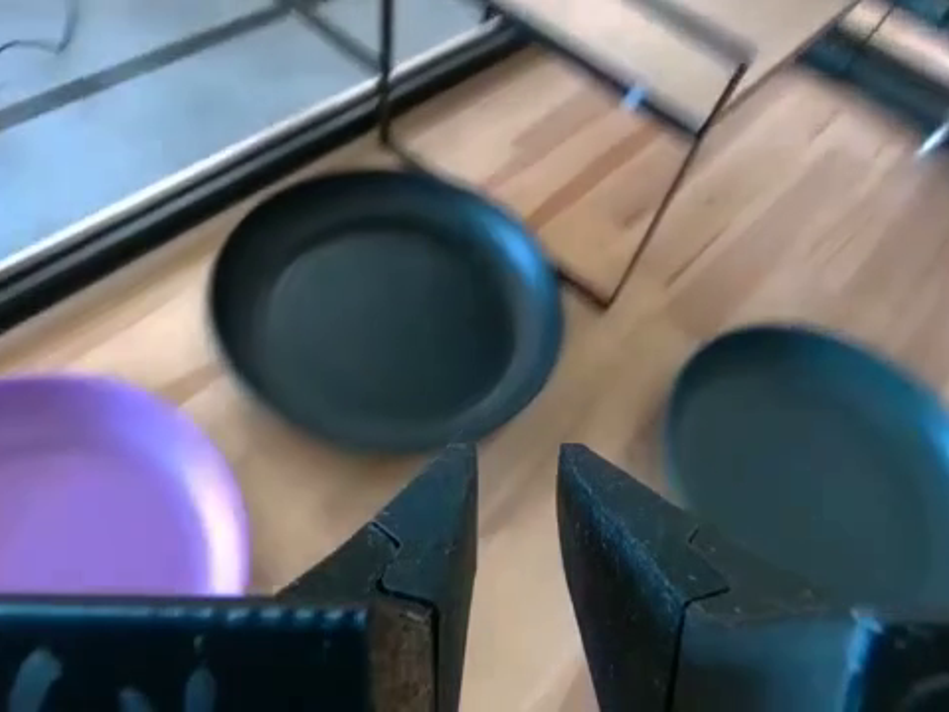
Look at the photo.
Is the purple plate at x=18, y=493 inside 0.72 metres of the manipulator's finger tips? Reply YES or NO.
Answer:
YES.
